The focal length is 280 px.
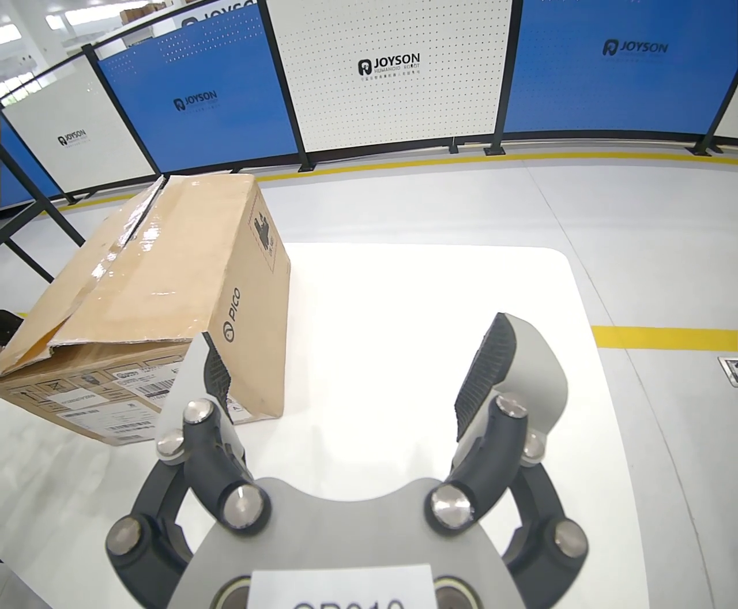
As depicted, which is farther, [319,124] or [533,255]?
[319,124]

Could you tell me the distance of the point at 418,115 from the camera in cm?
195.8

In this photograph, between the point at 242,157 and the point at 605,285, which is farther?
the point at 242,157

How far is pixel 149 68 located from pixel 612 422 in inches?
119.55

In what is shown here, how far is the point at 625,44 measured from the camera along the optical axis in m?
1.420

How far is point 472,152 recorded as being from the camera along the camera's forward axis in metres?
2.063

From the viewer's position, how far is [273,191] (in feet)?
6.812

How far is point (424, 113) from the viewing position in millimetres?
1942

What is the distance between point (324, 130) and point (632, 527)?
99.90 inches

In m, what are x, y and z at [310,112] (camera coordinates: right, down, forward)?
(-0.394, -1.472, 2.031)

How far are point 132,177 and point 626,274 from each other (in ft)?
12.517

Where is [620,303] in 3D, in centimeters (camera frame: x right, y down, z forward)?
(107.0, -1.8, 110.3)

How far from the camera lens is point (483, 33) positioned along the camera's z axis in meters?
1.532

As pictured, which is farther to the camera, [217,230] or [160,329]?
[217,230]

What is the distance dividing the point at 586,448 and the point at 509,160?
7.245 feet

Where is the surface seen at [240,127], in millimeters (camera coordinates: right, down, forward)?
(-982, -1444, 2151)

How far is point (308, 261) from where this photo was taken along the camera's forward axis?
1.625 feet

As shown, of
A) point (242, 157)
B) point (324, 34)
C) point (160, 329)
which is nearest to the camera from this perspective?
point (160, 329)

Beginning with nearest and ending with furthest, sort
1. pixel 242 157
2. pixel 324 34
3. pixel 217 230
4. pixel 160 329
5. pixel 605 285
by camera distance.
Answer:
pixel 160 329 < pixel 217 230 < pixel 605 285 < pixel 324 34 < pixel 242 157

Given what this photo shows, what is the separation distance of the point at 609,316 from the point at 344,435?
126.7cm

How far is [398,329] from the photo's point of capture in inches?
15.25

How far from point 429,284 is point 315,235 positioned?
133.4 cm

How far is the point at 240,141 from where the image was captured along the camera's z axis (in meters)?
2.240
